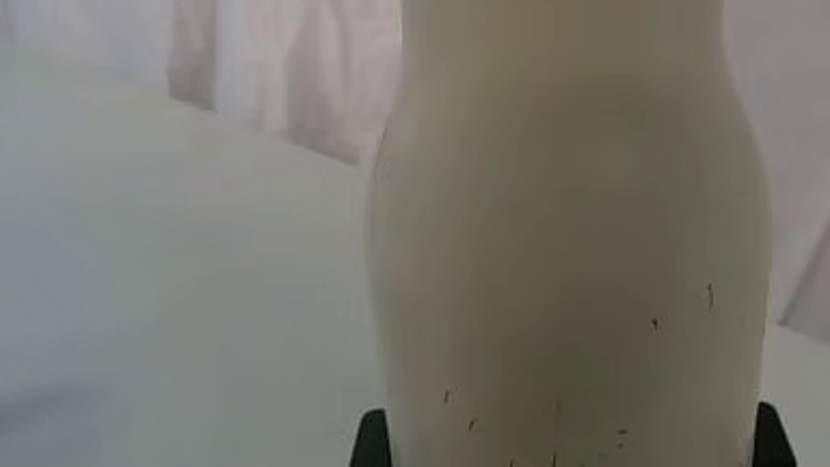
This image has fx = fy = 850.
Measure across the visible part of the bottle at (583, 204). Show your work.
Real span ~ 6.2 cm
Endpoints: (368, 213), (763, 197)
Apparent span = sqrt((763 - 368)**2 + (213 - 197)**2) = 395 px
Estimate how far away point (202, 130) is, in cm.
63.8
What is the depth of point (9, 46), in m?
0.748
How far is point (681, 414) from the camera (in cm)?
13.5
